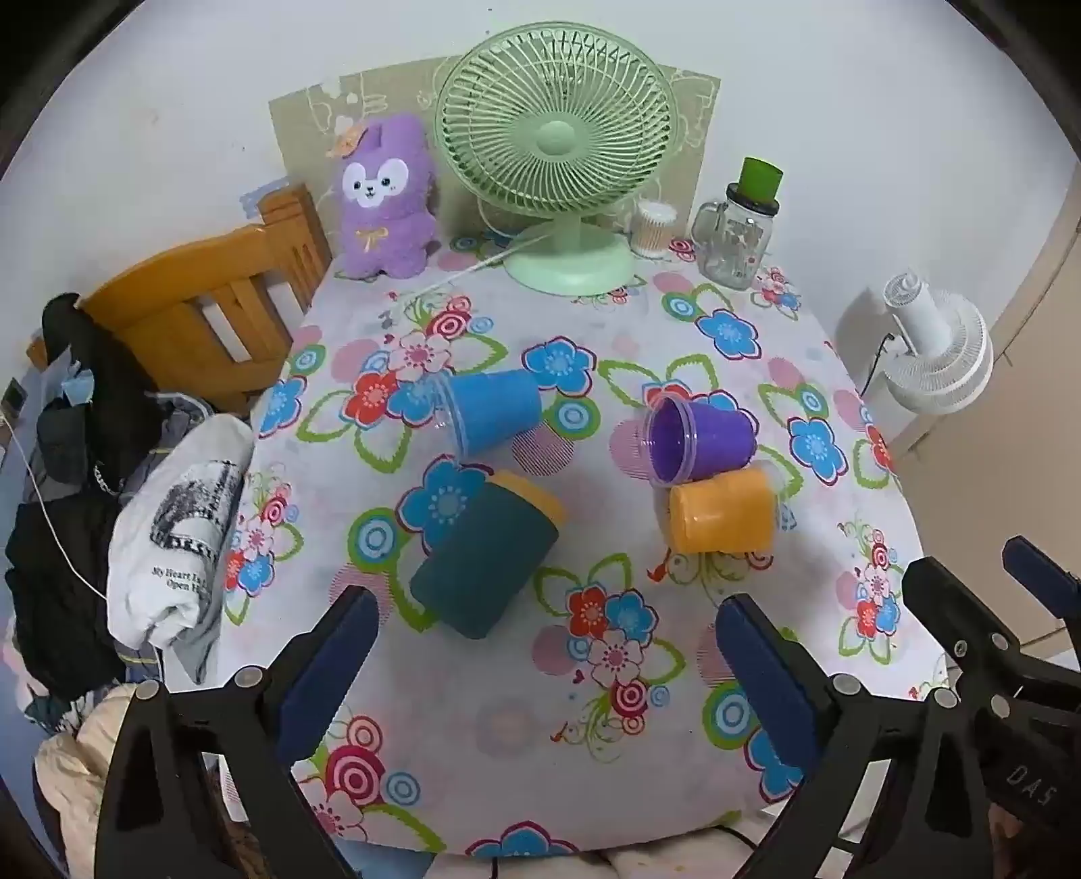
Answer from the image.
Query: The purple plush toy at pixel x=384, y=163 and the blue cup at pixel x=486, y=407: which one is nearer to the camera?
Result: The blue cup.
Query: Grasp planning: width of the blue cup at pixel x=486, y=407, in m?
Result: ~0.062m.
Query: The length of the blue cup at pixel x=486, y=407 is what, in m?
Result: ~0.088m.
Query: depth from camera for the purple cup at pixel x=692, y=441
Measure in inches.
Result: ~11.9in.
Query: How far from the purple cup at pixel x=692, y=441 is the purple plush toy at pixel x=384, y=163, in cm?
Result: ~49.0cm.
